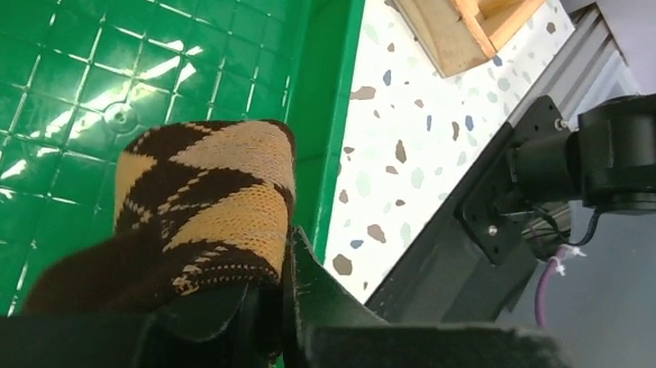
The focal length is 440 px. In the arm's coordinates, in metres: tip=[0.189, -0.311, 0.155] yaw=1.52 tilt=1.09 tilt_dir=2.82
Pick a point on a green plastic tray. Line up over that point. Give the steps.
Green plastic tray: pixel (163, 12)
Going straight down, the gripper lands at: (182, 237)
Error right in the picture ≈ -0.021 m
Error up in the picture ≈ 0.147 m
Picture right, in the arm's axes = (cos(yaw), sin(yaw)) = (cos(1.52), sin(1.52)) = (0.051, 0.999)
Picture up, in the arm's axes = (-sin(yaw), cos(yaw)) = (-0.999, 0.051)
Move = error right × picture right + error up × picture up = -0.021 × (0.051, 0.999) + 0.147 × (-0.999, 0.051) = (-0.148, -0.013) m
Target = tip + move = (0.189, -0.311) + (-0.148, -0.013) = (0.041, -0.324) m
Length of the move = √((-0.148)² + (-0.013)²) = 0.149 m
Lined up to begin with (within 0.02 m)? 0.149 ≥ 0.02, so no
